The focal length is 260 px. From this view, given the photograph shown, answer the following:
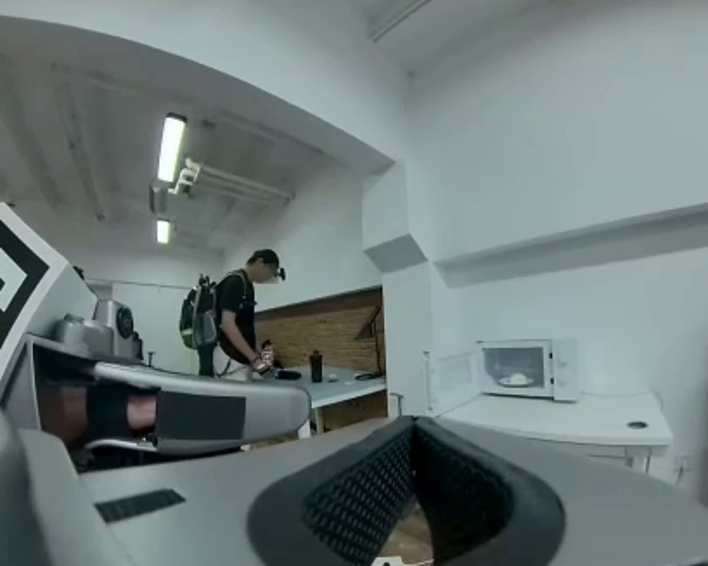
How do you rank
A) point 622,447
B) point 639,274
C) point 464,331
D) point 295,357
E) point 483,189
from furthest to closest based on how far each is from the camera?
point 295,357, point 464,331, point 483,189, point 639,274, point 622,447

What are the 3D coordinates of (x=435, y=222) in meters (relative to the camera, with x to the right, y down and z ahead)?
(0.472, -0.365, 1.475)

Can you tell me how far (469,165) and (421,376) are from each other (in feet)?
4.137

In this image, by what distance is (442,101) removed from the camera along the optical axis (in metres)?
1.498

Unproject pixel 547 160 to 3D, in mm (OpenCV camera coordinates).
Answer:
(887, -605, 949)

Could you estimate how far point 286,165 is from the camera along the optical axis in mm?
3225

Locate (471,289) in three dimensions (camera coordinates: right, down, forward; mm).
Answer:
(679, 41, 1413)

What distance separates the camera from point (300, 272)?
2952mm

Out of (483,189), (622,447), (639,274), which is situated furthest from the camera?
(483,189)

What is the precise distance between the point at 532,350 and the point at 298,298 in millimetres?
2425

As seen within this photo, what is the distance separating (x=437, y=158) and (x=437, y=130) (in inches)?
8.46

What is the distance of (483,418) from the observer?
760 mm

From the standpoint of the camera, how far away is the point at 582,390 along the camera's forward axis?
0.859 metres

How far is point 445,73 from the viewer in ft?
4.921

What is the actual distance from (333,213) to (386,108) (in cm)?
116.3

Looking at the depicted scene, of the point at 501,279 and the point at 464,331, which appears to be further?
the point at 464,331

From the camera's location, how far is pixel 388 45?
5.184 feet

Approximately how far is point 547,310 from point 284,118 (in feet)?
5.476

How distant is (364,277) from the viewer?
206.1cm

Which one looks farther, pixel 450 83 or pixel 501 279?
pixel 450 83

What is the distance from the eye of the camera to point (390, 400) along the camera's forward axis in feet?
5.228

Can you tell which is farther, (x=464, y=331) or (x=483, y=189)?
(x=464, y=331)

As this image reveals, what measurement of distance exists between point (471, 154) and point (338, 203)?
1.443 meters
